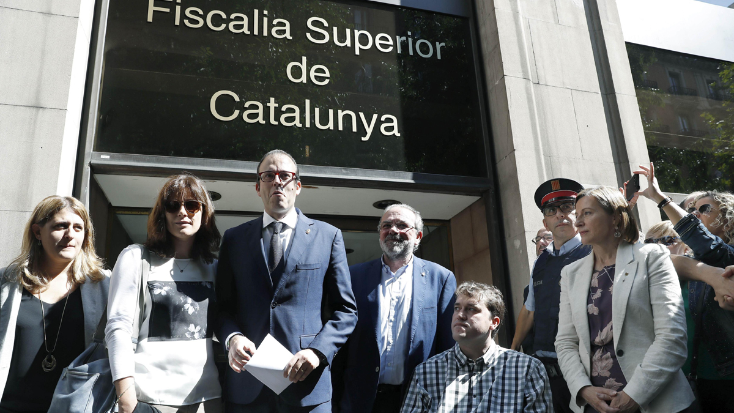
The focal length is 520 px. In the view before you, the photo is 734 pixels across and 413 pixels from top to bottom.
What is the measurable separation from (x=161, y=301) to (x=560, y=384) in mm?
2696

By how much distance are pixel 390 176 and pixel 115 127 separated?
3.23 m

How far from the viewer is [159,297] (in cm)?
296

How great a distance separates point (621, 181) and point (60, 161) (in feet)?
22.1

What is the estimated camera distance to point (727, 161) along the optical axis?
7945 mm

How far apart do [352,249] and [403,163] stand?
1702 millimetres

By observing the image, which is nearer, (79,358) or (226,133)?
(79,358)

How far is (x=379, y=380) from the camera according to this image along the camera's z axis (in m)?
3.54

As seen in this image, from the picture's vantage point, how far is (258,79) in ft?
21.2

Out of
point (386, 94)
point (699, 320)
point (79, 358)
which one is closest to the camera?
point (79, 358)

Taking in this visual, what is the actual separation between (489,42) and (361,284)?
4888mm

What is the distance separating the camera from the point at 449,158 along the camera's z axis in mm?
6973

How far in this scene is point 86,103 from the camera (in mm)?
5832

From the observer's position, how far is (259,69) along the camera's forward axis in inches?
256

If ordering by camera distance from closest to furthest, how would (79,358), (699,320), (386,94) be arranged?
(79,358), (699,320), (386,94)

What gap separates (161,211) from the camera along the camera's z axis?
322 cm

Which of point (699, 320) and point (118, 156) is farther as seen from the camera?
point (118, 156)

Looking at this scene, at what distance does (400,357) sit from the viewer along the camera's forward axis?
12.0 ft

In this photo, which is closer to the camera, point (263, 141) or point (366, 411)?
point (366, 411)

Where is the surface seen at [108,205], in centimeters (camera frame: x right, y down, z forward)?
(-331, -1, 668)

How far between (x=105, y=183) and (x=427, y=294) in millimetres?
4232

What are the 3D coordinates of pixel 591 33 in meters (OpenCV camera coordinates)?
(3.36, -2.58, 7.80)

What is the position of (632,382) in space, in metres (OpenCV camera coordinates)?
(1.45, 0.96, 2.85)
